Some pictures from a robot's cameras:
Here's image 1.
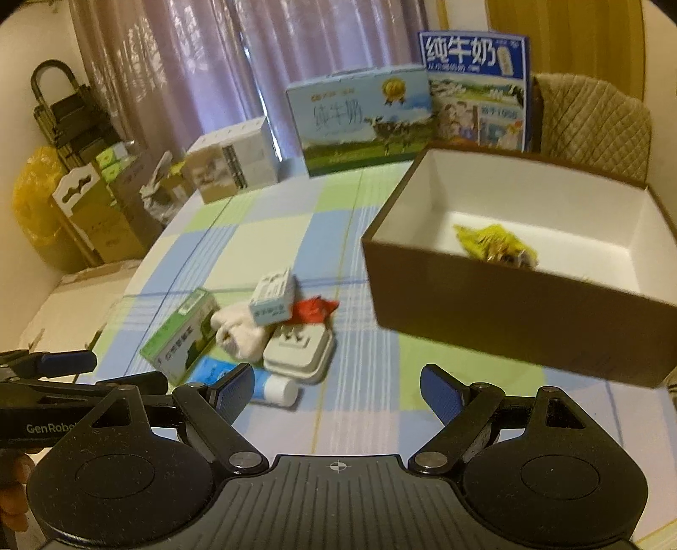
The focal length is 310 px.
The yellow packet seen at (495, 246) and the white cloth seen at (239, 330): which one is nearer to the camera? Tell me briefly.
The white cloth, by the look of it.

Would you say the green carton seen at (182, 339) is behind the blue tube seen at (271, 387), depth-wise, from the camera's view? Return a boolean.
True

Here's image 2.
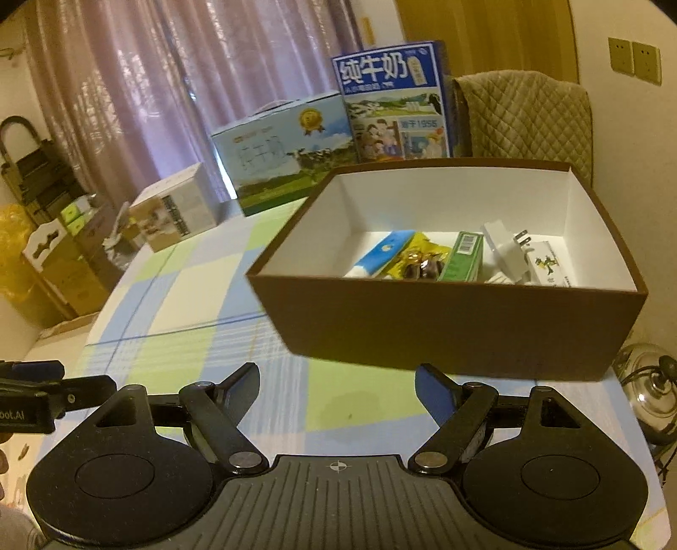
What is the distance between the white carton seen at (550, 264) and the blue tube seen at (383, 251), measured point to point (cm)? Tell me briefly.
Around 22.3 cm, point to point.

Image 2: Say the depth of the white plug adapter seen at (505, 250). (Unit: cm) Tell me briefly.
Depth: 30.6 cm.

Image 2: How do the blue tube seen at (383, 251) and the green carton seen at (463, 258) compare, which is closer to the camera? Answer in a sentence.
The green carton is nearer.

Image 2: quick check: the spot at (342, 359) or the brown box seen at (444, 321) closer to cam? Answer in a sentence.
The brown box seen at (444, 321) is closest.

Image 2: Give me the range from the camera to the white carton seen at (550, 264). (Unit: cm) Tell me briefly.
About 30.8 cm from the camera.

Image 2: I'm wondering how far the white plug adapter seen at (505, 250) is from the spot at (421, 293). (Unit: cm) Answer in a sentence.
It's about 15.5 cm.

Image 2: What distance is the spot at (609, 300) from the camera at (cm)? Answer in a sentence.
It's roughly 15.9 cm from the lens.

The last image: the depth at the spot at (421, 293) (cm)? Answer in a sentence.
The camera is 22.2 cm from the spot at (421, 293).

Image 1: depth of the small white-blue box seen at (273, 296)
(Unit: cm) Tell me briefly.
Close to 30.6 cm.

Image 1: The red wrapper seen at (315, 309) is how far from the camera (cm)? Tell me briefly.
33.7 cm, roughly.

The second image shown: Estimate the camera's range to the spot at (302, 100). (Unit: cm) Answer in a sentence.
It's about 54.9 cm away.

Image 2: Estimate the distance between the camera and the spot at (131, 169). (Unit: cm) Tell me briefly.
About 142.9 cm.

